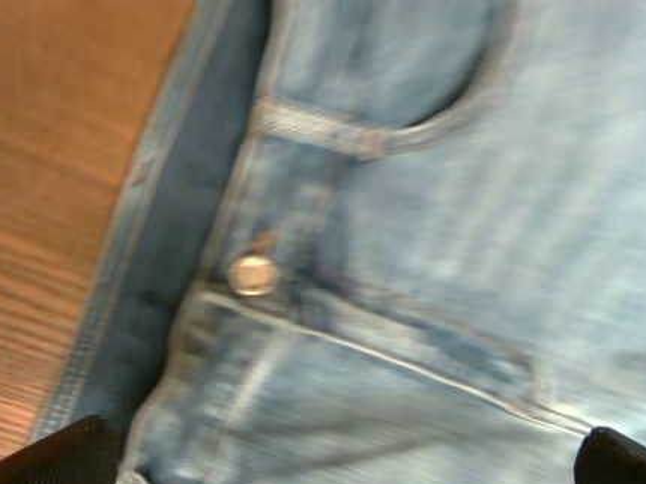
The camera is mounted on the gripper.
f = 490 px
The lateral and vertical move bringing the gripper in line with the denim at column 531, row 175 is 8.3 cm right and 1.3 cm up.
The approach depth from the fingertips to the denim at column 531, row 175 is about 15.2 cm.
